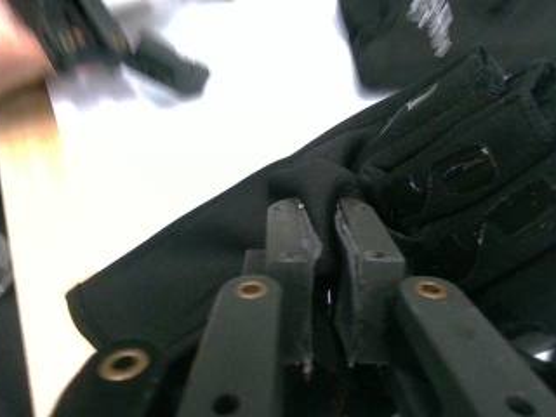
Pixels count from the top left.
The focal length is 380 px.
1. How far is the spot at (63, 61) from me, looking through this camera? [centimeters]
19.1 cm
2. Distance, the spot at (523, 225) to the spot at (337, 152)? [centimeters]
8.6 cm
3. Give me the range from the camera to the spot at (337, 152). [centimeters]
17.1 cm
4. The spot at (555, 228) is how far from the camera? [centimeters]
9.7 cm
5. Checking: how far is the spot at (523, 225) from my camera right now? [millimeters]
100 mm
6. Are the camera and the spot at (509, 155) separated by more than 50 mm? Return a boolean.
true
